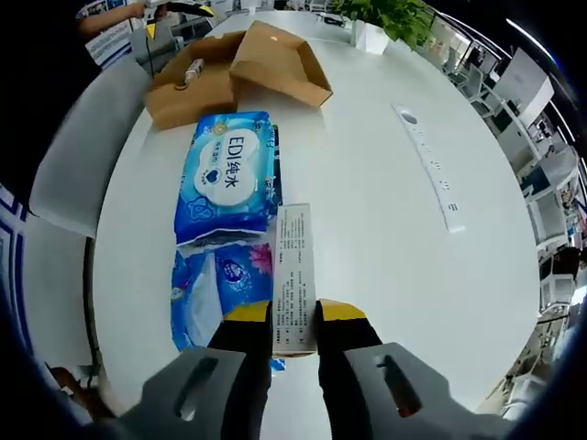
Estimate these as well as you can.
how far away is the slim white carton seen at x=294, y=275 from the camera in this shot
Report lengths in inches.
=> 4.8 inches.
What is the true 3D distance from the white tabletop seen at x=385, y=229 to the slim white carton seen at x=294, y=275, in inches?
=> 6.2 inches.
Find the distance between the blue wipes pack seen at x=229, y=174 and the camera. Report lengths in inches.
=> 7.9 inches.
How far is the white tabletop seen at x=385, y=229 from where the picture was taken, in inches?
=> 8.9 inches.
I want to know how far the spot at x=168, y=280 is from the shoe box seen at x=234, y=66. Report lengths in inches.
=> 11.2 inches.
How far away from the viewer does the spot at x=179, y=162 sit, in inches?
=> 9.7 inches.
